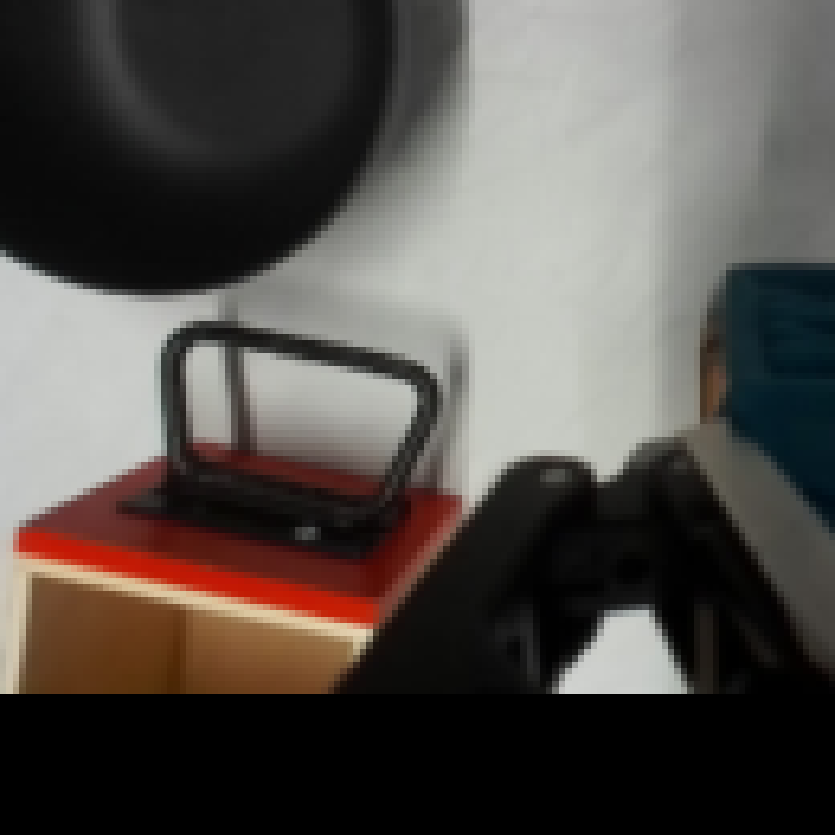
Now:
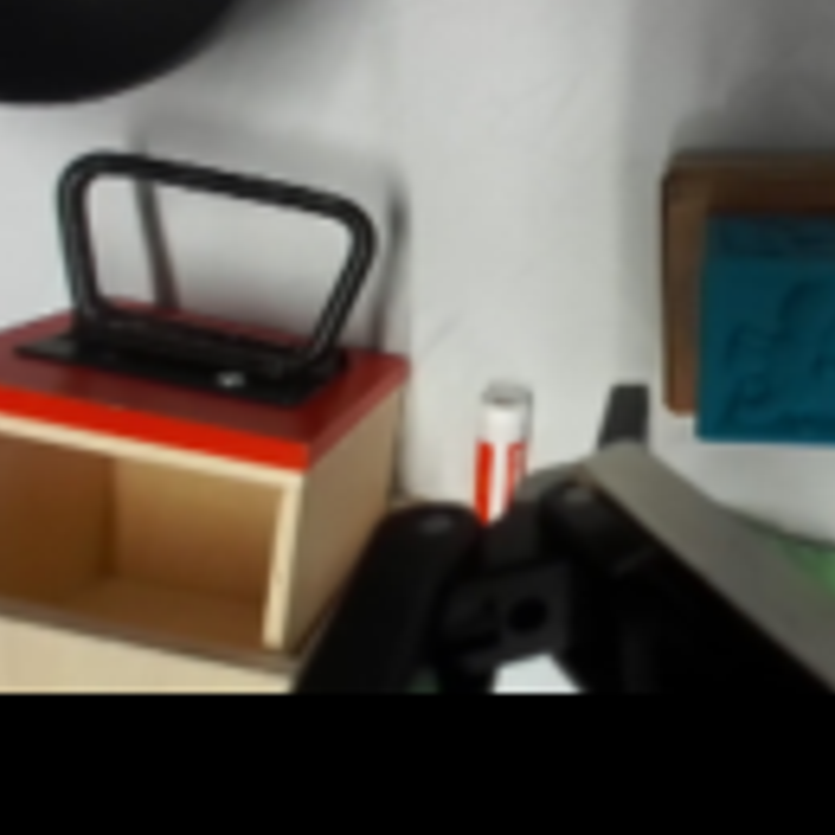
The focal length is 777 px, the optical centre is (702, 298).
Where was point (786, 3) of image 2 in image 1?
[812, 183]
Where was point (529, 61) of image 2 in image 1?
[581, 234]
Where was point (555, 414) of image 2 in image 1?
hidden
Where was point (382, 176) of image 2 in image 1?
[446, 337]
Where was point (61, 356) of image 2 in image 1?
[152, 510]
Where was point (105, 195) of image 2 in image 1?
[200, 361]
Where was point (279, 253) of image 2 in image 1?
[348, 405]
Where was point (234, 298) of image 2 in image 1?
[305, 445]
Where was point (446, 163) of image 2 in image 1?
[503, 324]
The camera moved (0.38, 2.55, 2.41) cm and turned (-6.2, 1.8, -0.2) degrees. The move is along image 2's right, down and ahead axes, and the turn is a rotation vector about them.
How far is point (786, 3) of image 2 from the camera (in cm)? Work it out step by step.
In image 1: (812, 183)
Lens distortion: small
Without the rotation = (812, 183) rotated by (6.2, -1.8, 0.2) degrees = (790, 96)
Parallax in y = 96 - 3 = 93 px
Pixels from centre = 96 - 298 = -202 px
Depth = (focal length · move down - pixels from centre · move ahead) / parallax = (777 · 2.55 - (-202) · 2.41) / 93 = (1981.35 - (-486.82)) / 93 = 2468.17 / 93 = 26.5 cm
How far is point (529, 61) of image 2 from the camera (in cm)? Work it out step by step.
In image 1: (581, 234)
Lens distortion: small
Without the rotation = (581, 234) rotated by (6.2, -1.8, 0.2) degrees = (554, 147)
Parallax in y = 147 - 61 = 86 px
Pixels from centre = 147 - 298 = -151 px
Depth = (focal length · move down - pixels from centre · move ahead) / parallax = (777 · 2.55 - (-151) · 2.41) / 86 = (1981.35 - (-363.91)) / 86 = 2345.26 / 86 = 27.3 cm
